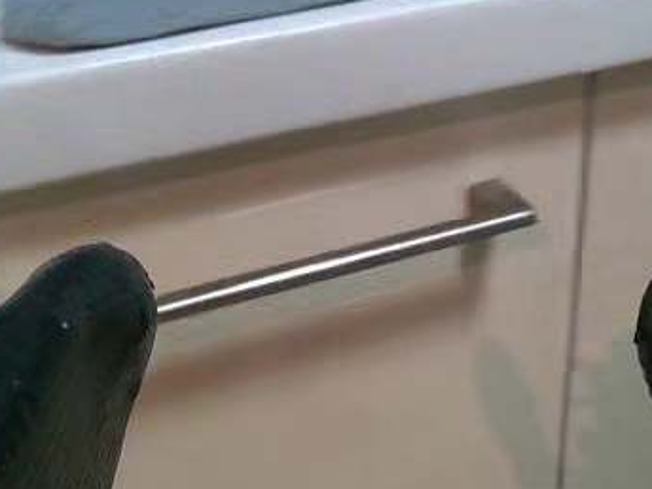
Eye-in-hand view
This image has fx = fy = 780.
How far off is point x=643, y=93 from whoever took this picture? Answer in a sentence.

The distance from the camera to point x=643, y=93 is 12.3 in.

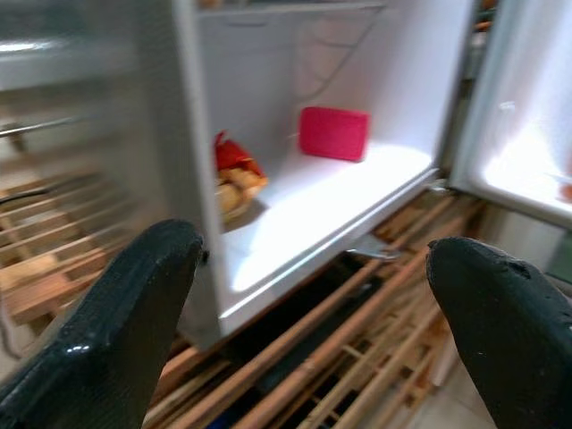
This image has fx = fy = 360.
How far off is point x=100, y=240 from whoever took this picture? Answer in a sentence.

The distance from the camera to point x=100, y=240 is 13.9 in.

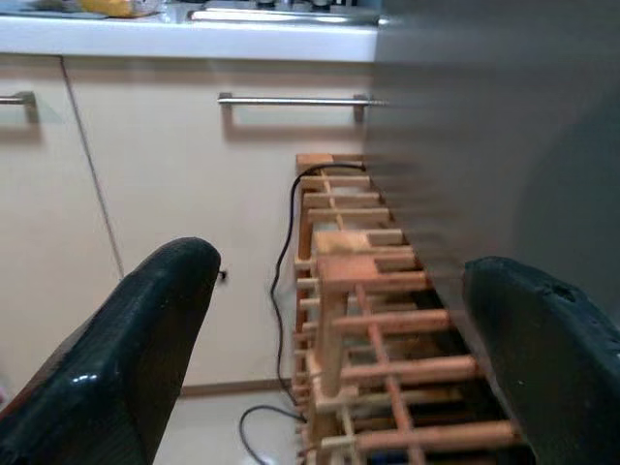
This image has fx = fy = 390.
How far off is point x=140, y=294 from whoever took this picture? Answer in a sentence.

The distance from the camera to point x=140, y=294 is 2.7 in.

